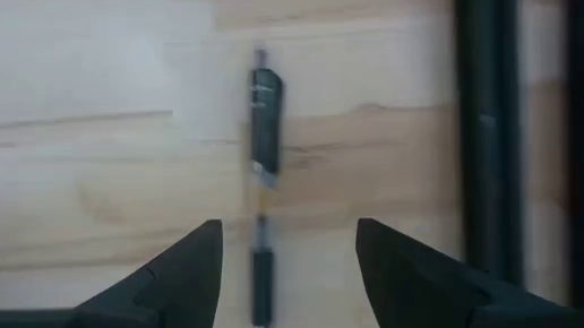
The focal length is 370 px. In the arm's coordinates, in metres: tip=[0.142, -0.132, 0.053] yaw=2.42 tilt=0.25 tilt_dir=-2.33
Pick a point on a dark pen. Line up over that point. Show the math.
Dark pen: at (263, 134)
Spot straight below the gripper: (274, 190)
Gap right in the image: about -0.006 m
Gap up in the image: about 0.028 m
Image right, in the arm's axes = (cos(yaw), sin(yaw)) = (cos(2.42), sin(2.42)) = (-0.751, 0.661)
Image up, in the arm's axes = (-sin(yaw), cos(yaw)) = (-0.661, -0.751)
Move = gap right * image right + gap up * image up = -0.006 * (-0.751, 0.661) + 0.028 * (-0.661, -0.751) = (-0.014, -0.025) m
Goal = tip + move = (0.142, -0.132) + (-0.014, -0.025) = (0.128, -0.157) m
Distance to move = sqrt((-0.014)^2 + (-0.025)^2) = 0.029 m
Lined up already (within 0.02 m)? 0.029 >= 0.02, so no
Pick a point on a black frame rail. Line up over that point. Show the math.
Black frame rail: at (486, 121)
Spot straight below the gripper: (274, 190)
Gap right in the image: about 0.097 m
Gap up in the image: about 0.033 m
Image right, in the arm's axes = (cos(yaw), sin(yaw)) = (cos(2.42), sin(2.42)) = (-0.751, 0.661)
Image up, in the arm's axes = (-sin(yaw), cos(yaw)) = (-0.661, -0.751)
Move = gap right * image right + gap up * image up = 0.097 * (-0.751, 0.661) + 0.033 * (-0.661, -0.751) = (-0.095, 0.039) m
Goal = tip + move = (0.142, -0.132) + (-0.095, 0.039) = (0.047, -0.093) m
Distance to move = sqrt((-0.095)^2 + 0.039^2) = 0.103 m
Lined up already (within 0.02 m)? 0.103 >= 0.02, so no
